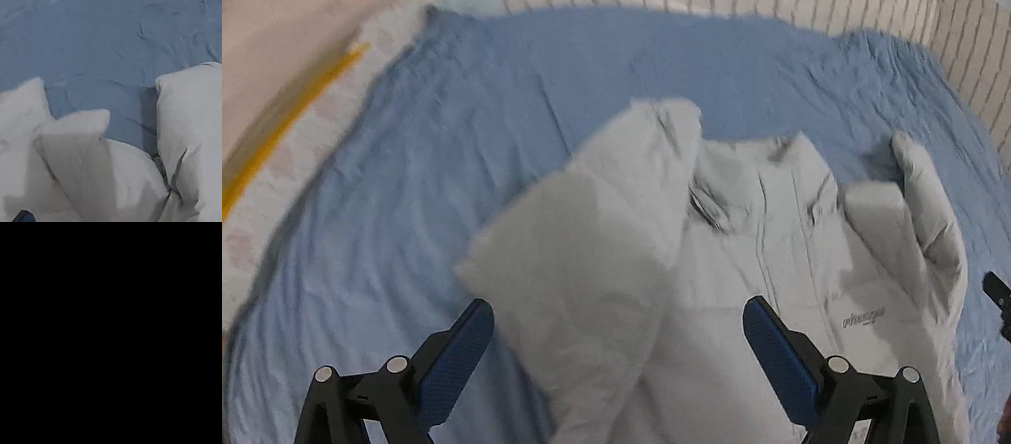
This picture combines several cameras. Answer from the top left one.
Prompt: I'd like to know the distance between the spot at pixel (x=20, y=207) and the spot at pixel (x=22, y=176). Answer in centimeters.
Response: I'd say 3.9 centimeters.

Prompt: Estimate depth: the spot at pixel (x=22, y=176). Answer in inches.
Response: Approximately 10.8 inches.

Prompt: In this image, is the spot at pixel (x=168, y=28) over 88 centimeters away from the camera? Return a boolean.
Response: false

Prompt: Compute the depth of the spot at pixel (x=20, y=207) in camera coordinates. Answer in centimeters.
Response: Estimated at 24.7 centimeters.

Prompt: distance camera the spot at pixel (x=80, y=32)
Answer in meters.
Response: Looks like 0.629 meters.

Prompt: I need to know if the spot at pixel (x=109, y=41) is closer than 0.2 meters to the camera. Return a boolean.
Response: false

